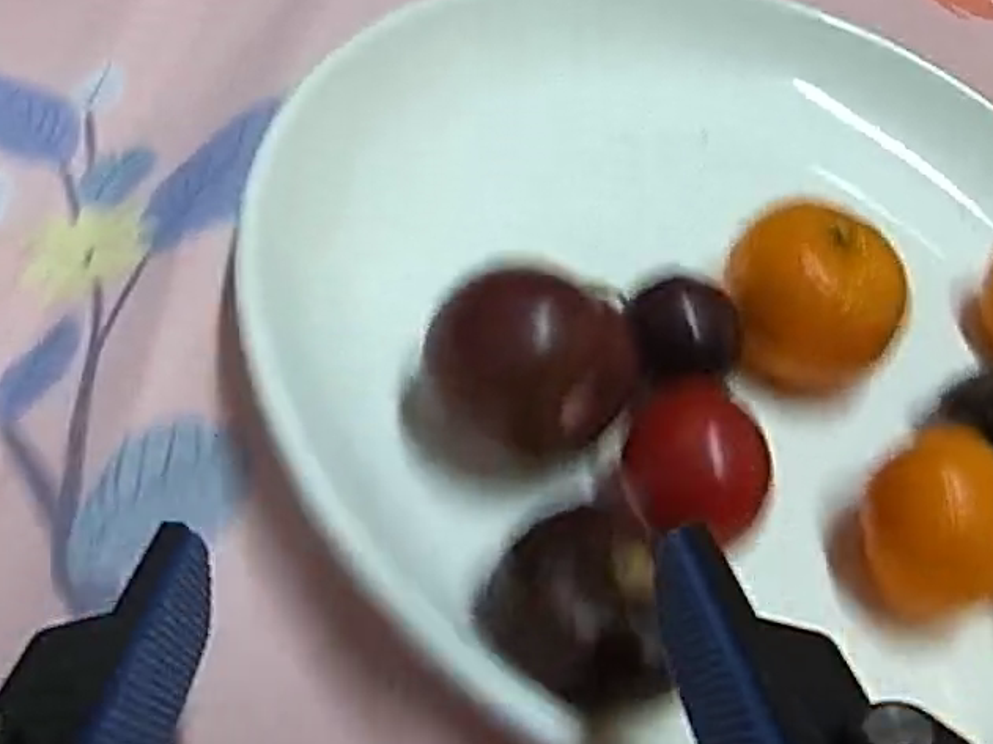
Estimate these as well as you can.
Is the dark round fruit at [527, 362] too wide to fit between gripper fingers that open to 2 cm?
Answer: Yep.
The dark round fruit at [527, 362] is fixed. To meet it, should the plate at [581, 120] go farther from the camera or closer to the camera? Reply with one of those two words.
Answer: Closer.
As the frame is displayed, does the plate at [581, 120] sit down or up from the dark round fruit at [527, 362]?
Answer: Up.
